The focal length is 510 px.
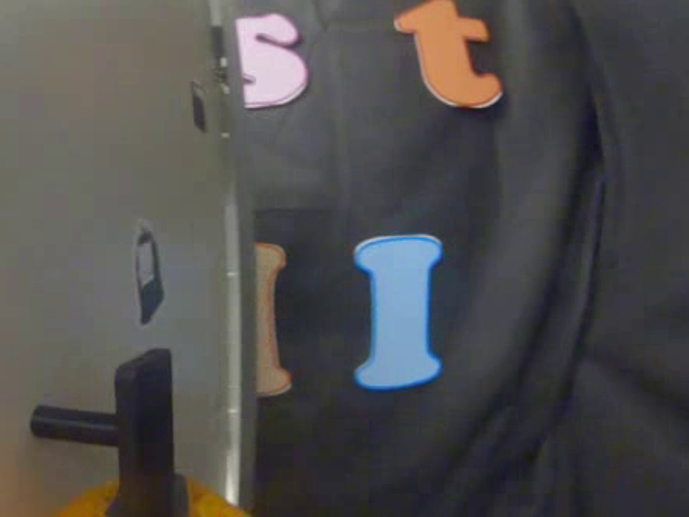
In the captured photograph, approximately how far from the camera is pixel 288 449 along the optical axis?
0.87 m

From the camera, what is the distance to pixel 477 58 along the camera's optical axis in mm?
875

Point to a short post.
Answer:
[74, 424]

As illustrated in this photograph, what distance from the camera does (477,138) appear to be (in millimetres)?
880

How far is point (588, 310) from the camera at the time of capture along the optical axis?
0.90 metres

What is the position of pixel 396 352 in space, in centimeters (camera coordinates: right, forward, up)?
(9.5, 87.9, -18.1)

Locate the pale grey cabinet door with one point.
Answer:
(50, 210)

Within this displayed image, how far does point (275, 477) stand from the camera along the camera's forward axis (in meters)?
0.87

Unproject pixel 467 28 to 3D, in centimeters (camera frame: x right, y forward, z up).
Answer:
(27.4, 87.4, 48.4)

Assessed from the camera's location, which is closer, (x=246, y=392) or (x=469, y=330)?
(x=246, y=392)

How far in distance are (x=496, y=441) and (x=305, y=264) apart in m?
0.54

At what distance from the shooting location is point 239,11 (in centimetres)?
86.3

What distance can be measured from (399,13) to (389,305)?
60.9 centimetres

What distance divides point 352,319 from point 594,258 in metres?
0.49

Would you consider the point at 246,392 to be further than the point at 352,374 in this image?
No

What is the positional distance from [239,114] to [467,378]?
2.219ft

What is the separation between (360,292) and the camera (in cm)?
87.3

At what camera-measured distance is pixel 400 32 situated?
868 mm
